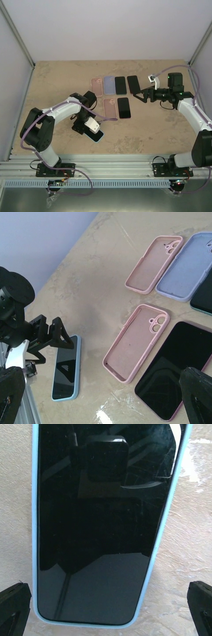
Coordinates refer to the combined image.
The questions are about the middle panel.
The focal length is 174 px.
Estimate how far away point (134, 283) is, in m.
0.41
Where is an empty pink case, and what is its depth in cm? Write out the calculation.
Pixel: (152, 265)
Edge pixels: (134, 291), (172, 235)
Size in pixels = √((172 - 134)² + (291 - 235)²) = 68 px
Physical size ≈ 16.0 cm
Distance from the camera = focal length · physical size / size in pixels = 174 · 16.0 / 68 = 40.9 cm
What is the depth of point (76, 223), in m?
0.75
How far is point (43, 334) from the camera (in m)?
0.33
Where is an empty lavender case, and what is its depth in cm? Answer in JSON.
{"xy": [193, 265], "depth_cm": 33.0}
